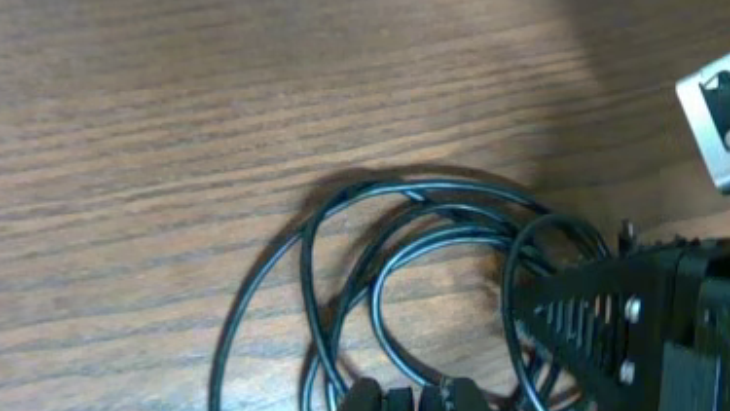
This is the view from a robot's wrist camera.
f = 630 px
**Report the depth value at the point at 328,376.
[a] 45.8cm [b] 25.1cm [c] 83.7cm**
[b]

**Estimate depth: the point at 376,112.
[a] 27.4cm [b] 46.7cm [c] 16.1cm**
[a]

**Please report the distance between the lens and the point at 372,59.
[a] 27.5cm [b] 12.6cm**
[a]

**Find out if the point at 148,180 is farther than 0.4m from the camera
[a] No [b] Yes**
[a]

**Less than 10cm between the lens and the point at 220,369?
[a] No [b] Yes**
[a]

